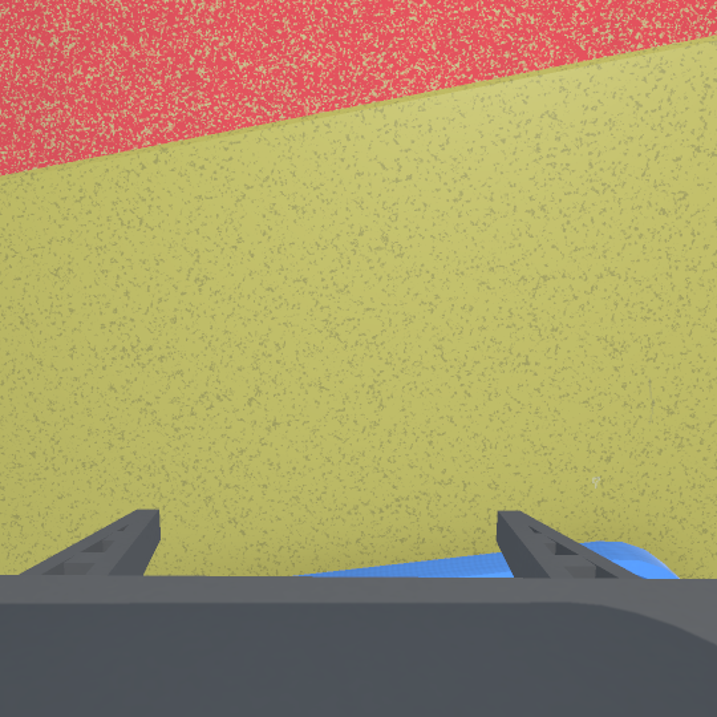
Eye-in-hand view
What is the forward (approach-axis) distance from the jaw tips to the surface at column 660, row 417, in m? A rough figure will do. 0.08 m or so.
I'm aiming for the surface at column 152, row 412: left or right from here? Looks like left.
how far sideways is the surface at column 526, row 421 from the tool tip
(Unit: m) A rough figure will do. Maybe 0.06 m to the right.
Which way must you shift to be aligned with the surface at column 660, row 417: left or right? The surface at column 660, row 417? right.
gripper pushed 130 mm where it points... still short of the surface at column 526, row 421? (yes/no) no
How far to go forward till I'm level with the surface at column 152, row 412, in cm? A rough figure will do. Around 8 cm forward.
